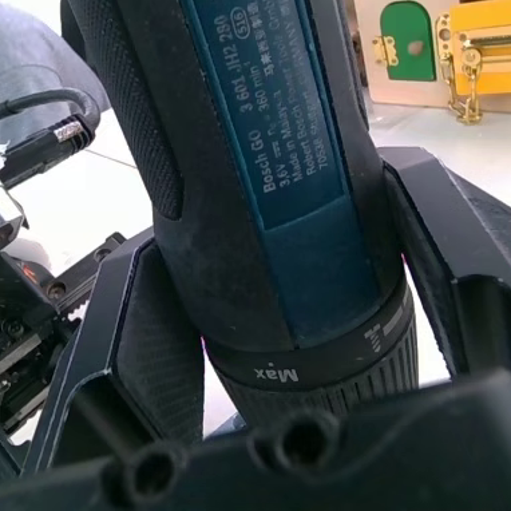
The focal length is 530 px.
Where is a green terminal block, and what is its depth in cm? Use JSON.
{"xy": [405, 22], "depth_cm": 44.0}
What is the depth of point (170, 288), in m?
0.08
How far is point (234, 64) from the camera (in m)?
0.06
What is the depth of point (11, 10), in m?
0.86
